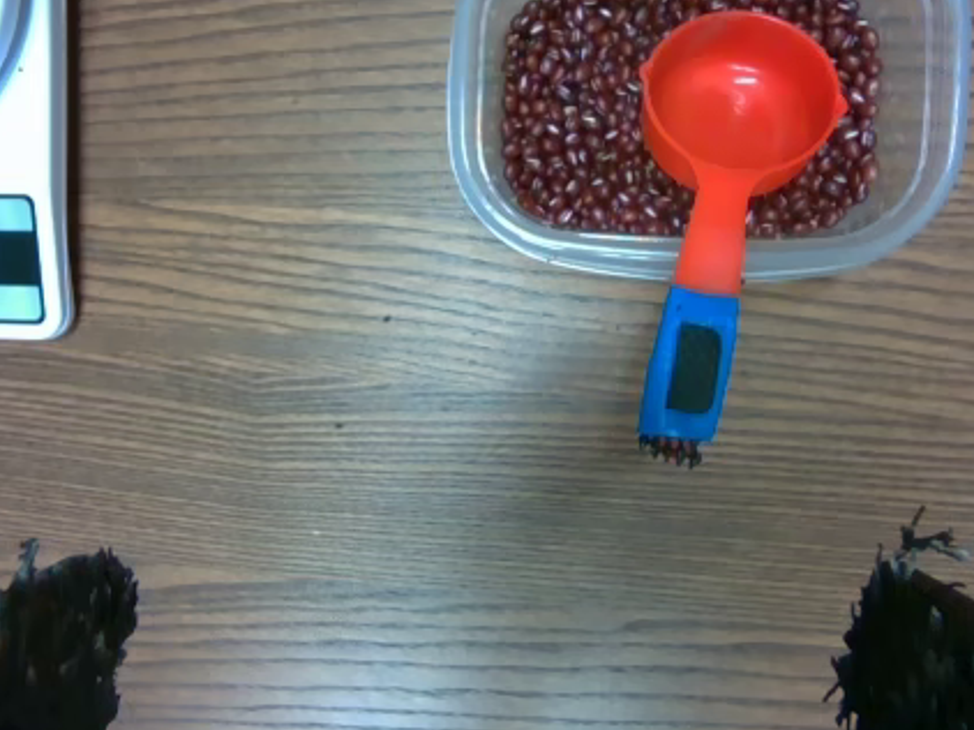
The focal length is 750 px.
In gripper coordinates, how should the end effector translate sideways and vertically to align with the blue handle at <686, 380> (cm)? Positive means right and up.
5.4, -3.6
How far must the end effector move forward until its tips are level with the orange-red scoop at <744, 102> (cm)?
20.8
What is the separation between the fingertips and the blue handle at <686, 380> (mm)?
138
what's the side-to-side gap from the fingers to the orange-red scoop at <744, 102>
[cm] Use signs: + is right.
8.7
